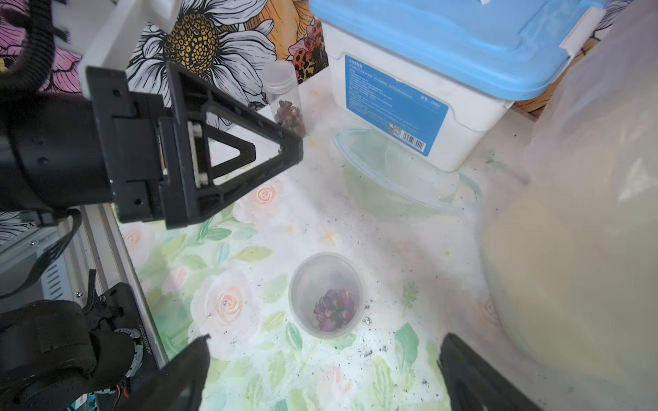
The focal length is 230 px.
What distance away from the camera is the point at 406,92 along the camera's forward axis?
0.330 metres

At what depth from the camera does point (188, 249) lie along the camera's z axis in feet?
1.225

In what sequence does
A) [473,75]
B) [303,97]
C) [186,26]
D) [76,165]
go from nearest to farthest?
[76,165] < [473,75] < [186,26] < [303,97]

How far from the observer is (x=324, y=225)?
372 mm

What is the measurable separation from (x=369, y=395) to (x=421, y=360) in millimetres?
75

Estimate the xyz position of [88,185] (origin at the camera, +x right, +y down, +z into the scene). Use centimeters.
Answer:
(-12.0, -1.4, 11.8)

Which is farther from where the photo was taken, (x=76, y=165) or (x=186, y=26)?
(x=186, y=26)

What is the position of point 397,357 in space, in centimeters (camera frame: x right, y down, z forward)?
(9.4, 16.8, 29.1)

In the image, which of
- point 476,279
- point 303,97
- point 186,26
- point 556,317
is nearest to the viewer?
point 556,317

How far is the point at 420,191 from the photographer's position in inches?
15.06

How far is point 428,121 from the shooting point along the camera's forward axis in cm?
33.8

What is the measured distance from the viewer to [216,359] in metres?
0.305

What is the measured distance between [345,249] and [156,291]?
293mm

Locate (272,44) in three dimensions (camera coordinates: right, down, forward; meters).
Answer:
(-0.101, -0.320, 0.463)

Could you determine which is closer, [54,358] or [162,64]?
[54,358]

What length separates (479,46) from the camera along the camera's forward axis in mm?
248

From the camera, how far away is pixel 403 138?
40.0 cm

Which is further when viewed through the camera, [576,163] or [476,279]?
[476,279]

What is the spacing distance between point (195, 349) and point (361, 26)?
0.353m

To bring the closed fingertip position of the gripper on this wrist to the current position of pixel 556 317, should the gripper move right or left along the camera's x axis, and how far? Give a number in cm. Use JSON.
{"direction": "right", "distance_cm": 20.1}

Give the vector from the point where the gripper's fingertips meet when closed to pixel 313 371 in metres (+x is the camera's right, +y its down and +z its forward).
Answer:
(-0.013, 0.135, 0.197)

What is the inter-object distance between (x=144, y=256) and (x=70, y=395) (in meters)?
0.195

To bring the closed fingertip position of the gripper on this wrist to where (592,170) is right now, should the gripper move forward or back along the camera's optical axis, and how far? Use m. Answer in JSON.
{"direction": "forward", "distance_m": 0.046}

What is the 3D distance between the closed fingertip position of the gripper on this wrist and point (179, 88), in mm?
119

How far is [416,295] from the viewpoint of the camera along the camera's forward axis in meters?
0.319

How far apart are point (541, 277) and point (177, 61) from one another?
0.555 metres

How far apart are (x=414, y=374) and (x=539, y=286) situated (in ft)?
0.542
